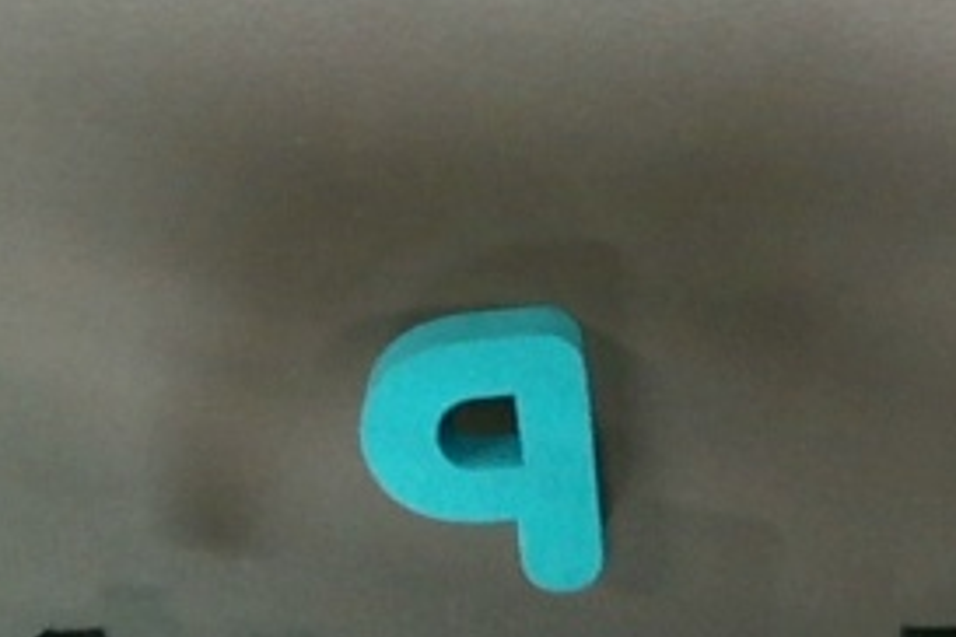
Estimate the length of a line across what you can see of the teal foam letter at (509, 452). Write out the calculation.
Real size ≈ 2.5 cm
Opposite edges: (367, 466), (594, 444)
Size in the image = sqrt((594 - 367)^2 + (466 - 444)^2) = 228 px
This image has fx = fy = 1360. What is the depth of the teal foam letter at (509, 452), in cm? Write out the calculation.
Depth = focal length * real size / size in the image = 1360 * 2.5 / 228 = 14.9 cm
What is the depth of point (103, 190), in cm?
14.6
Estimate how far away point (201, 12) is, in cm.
14.2
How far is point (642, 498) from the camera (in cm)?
15.7
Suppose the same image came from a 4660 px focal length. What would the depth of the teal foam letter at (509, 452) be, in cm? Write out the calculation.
Depth = focal length * real size / size in the image = 4660 * 2.5 / 228 = 51.1 cm
